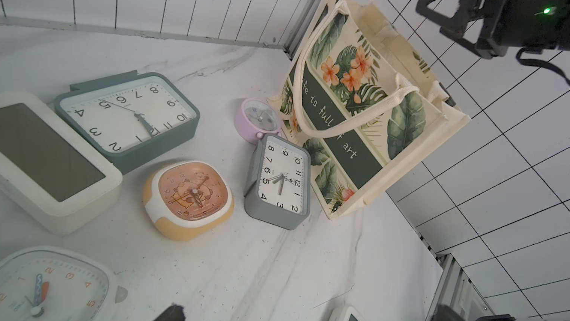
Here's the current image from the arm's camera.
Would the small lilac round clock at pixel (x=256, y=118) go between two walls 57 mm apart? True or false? False
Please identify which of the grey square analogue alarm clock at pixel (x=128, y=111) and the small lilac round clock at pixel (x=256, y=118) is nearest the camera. The grey square analogue alarm clock
